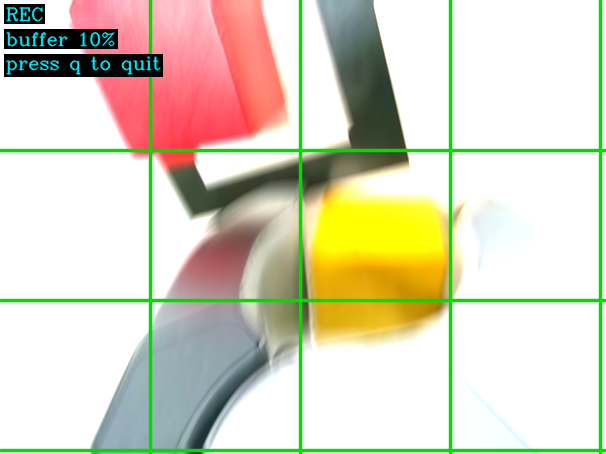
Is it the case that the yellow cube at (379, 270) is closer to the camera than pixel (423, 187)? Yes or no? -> yes
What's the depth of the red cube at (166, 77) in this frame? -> approximately 0.092m
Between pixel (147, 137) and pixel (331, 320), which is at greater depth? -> pixel (331, 320)
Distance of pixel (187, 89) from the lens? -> approximately 0.092m
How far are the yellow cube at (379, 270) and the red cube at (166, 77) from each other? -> approximately 0.079m
